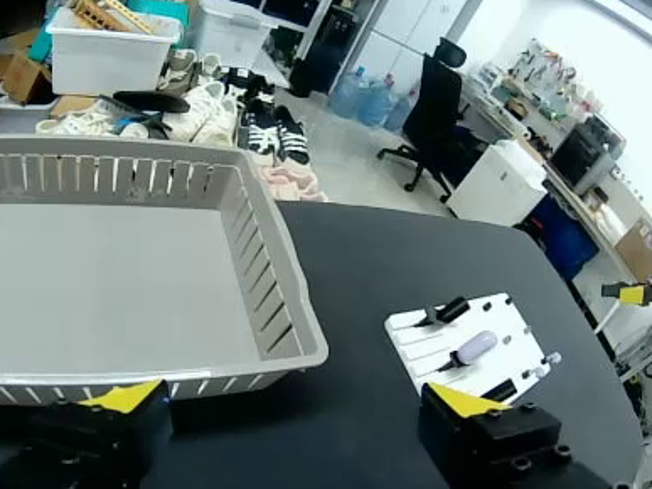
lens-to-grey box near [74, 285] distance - 25.2 centimeters
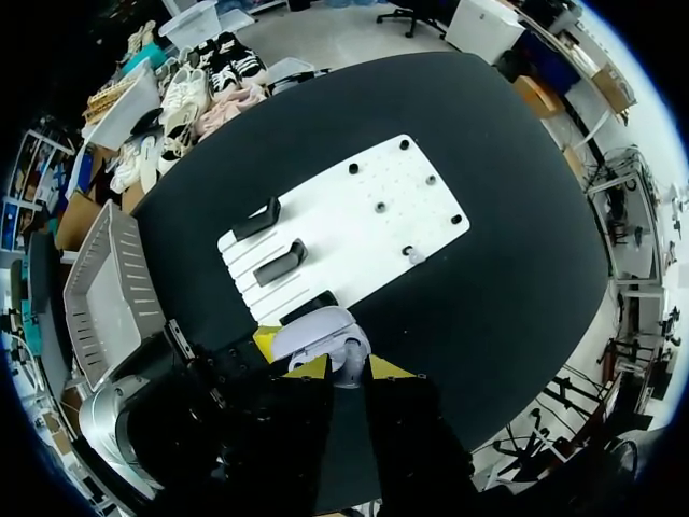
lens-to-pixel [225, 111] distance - 44.2 centimeters
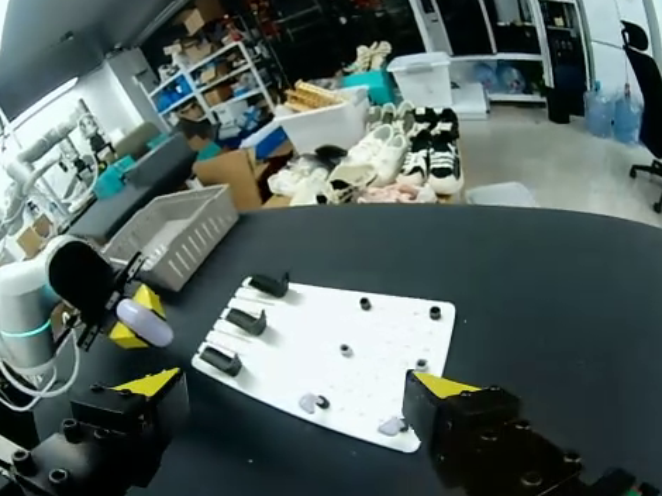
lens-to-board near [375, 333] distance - 30.2 centimeters
